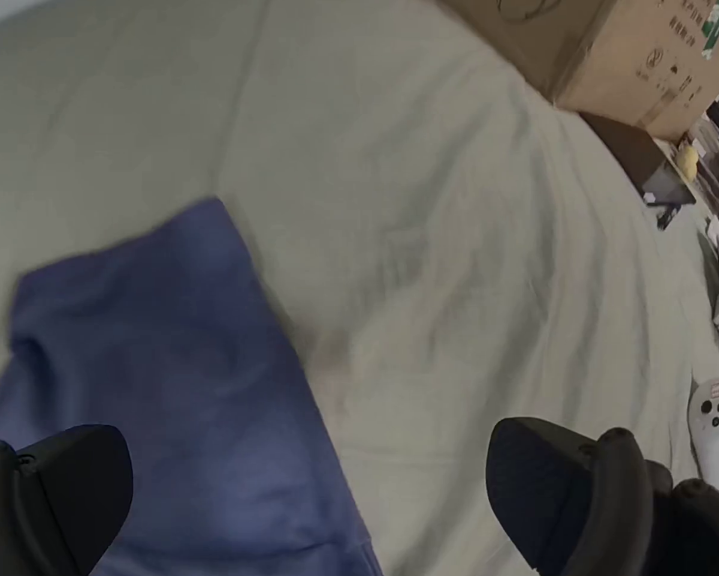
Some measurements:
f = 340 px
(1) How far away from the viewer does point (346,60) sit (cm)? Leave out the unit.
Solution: 29.5
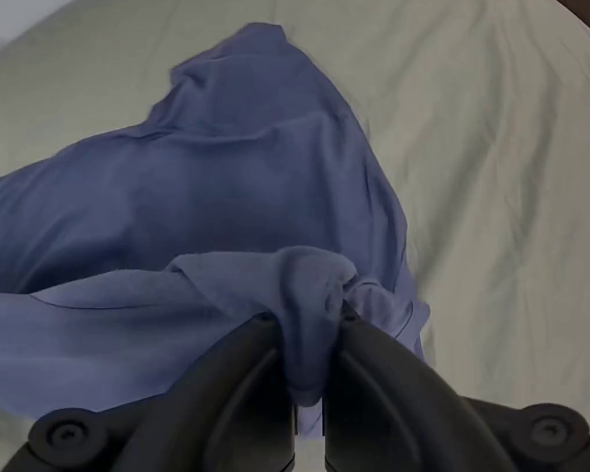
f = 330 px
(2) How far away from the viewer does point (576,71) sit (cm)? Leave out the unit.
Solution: 25.8
